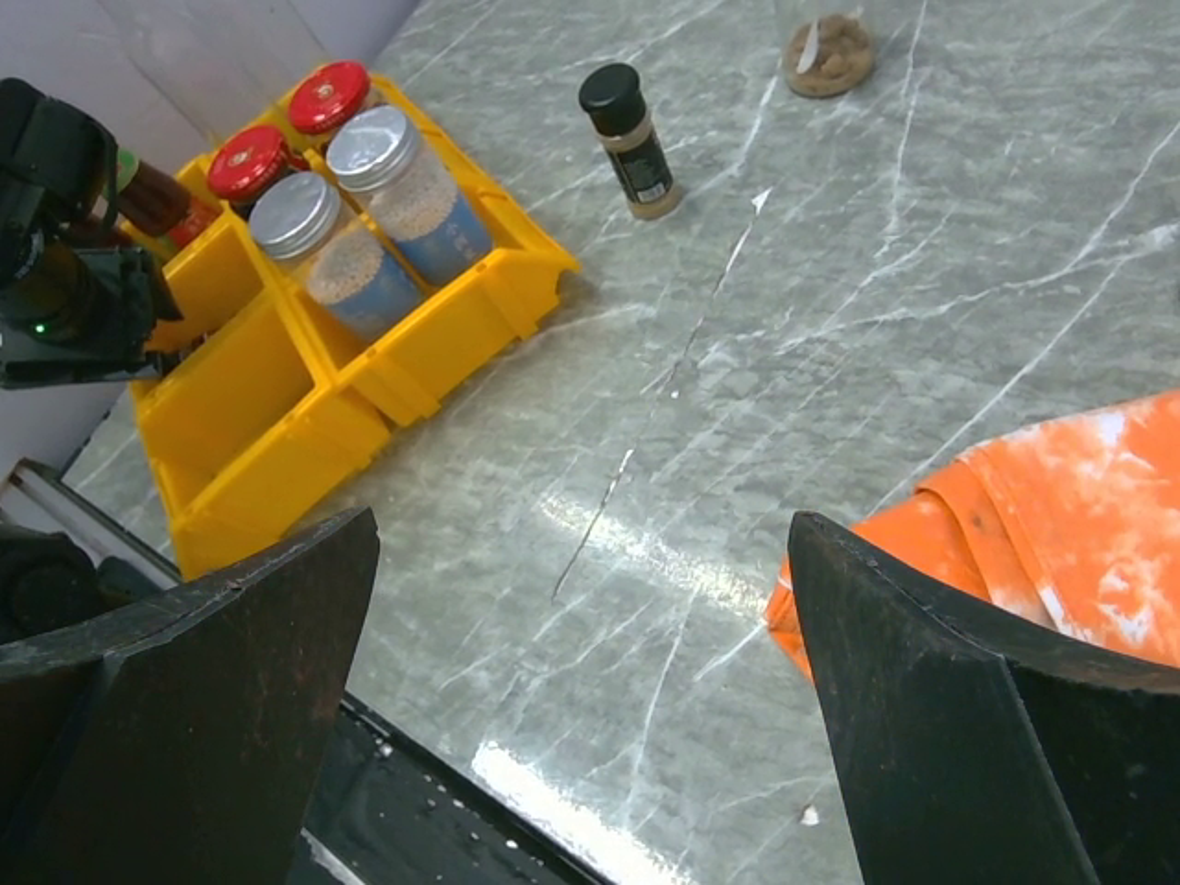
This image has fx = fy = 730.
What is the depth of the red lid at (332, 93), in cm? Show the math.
Actual size ≈ 6.5 cm
Opposite edges: (297, 129), (362, 64)
Apparent size = √((362 - 297)² + (129 - 64)²) = 92 px
Depth = focal length · actual size / apparent size = 730 · 6.5 / 92 = 51.6 cm
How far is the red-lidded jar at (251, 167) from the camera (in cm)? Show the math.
Actual size ≈ 6.0 cm
Opposite edges: (218, 196), (284, 140)
Apparent size = √((284 - 218)² + (196 - 140)²) = 87 px
Depth = focal length · actual size / apparent size = 730 · 6.0 / 87 = 50.3 cm
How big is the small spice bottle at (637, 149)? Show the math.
Actual size ≈ 10.8 cm
Opposite edges: (599, 69), (667, 210)
Apparent size = √((667 - 599)² + (210 - 69)²) = 157 px
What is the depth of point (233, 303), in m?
0.610
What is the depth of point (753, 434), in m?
0.430
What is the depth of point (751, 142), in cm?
53.6
